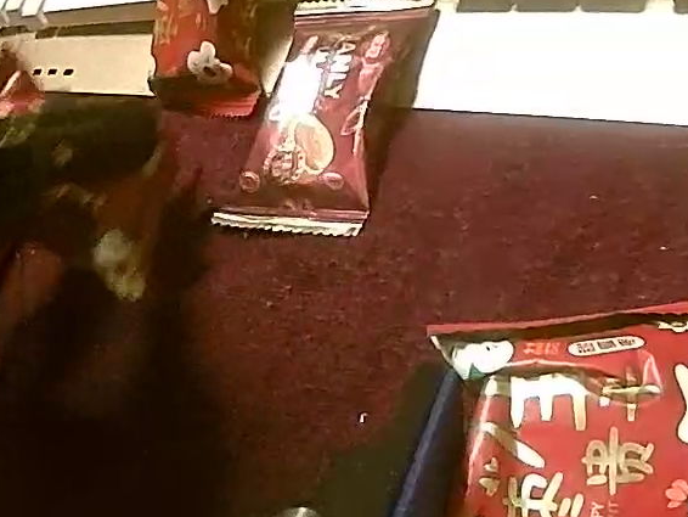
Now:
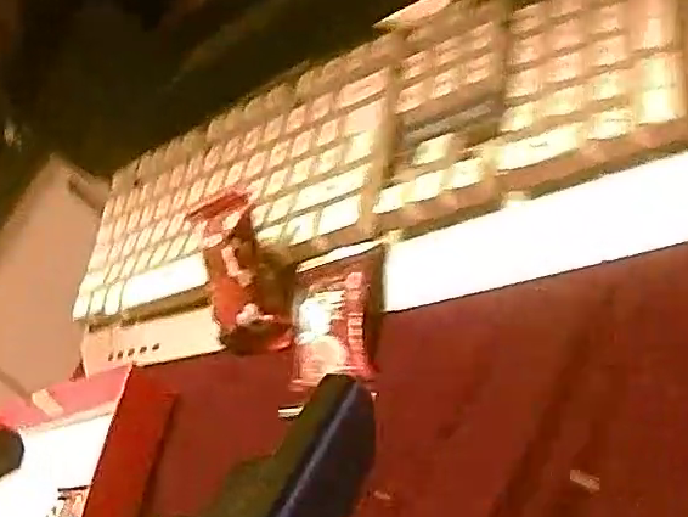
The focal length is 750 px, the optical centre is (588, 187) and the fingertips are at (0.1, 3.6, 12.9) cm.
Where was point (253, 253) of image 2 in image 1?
out of view
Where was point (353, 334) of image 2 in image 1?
[351, 126]
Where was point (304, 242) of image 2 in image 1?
out of view
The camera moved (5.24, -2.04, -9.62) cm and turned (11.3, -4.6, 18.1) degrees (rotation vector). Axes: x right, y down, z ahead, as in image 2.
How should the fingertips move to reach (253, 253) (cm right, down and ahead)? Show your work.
Same point in image 1: out of view, so can't triangulate
Depth by eye ~ 31.3 cm
Right of the camera ~ -15.1 cm
Down from the camera ~ 3.0 cm
Offset = (right, down, depth) - fingertips = (-15.1, 3.0, 31.3) - (0.1, 3.6, 12.9) = (-15.2, -0.6, 18.4) cm
Between the fingers? no
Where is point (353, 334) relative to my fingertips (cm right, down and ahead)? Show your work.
Same point in image 1: (351, 126)
Lens distortion: too large to triangulate
Depth by eye ~ 28.4 cm
Right of the camera ~ -9.4 cm
Down from the camera ~ 5.9 cm
Offset = (right, down, depth) - fingertips = (-9.4, 5.9, 28.4) - (0.1, 3.6, 12.9) = (-9.5, 2.3, 15.5) cm
Between the fingers? no
